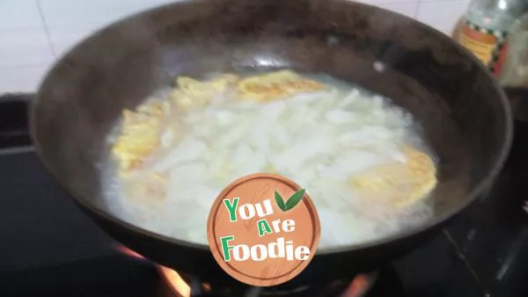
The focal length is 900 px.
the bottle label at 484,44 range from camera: 0.761 m.
